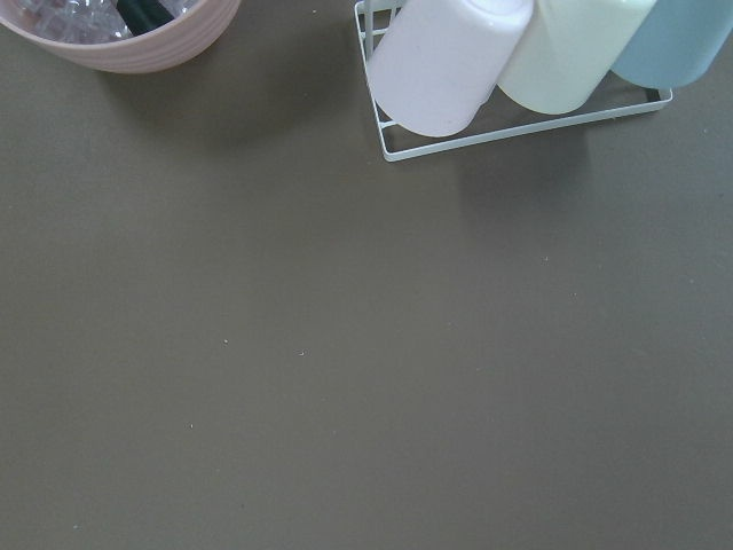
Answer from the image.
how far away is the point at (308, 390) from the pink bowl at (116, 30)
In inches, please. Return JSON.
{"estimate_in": 11.8}
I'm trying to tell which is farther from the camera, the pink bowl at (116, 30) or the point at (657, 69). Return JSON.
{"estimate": "pink bowl at (116, 30)"}
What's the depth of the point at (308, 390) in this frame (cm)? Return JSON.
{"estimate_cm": 39.4}
